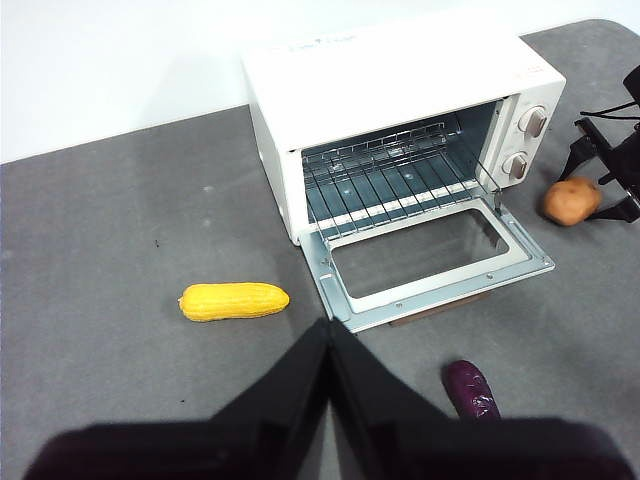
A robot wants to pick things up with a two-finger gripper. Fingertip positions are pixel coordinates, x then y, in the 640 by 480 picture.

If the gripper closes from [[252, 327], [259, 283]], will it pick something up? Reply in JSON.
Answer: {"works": true}

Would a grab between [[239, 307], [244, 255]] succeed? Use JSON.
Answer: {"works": false, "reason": "finger_hits_object"}

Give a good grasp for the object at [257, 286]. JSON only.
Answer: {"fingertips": [[220, 336], [248, 278]]}

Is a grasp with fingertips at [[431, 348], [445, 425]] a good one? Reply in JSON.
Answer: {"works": false, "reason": "misses"}

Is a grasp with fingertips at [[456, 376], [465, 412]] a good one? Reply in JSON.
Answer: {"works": false, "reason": "too_narrow"}

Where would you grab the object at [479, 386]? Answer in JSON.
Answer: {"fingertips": [[459, 430], [483, 366]]}

